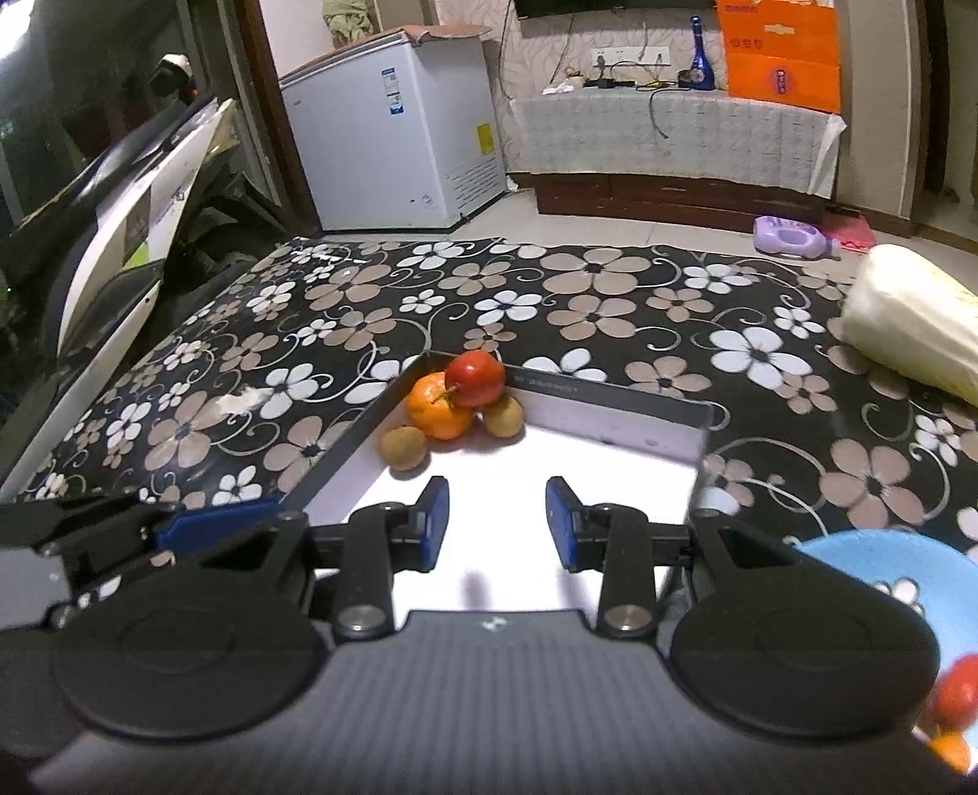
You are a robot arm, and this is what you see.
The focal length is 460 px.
Prompt: What distance separates the red fruit at column 474, row 377 from the camera?
Response: The depth is 23.7 centimeters.

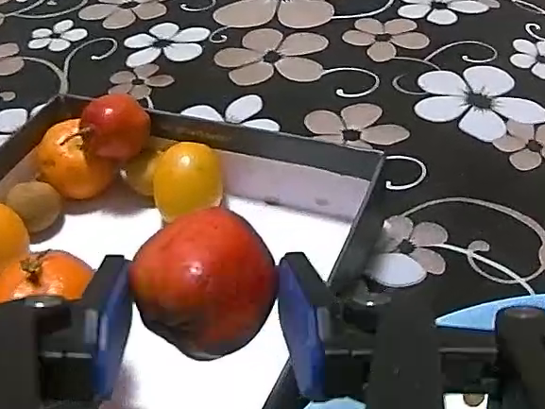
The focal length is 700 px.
Prompt: What distance separates the red fruit at column 207, row 276 from the camera?
Response: The depth is 13.1 centimeters.

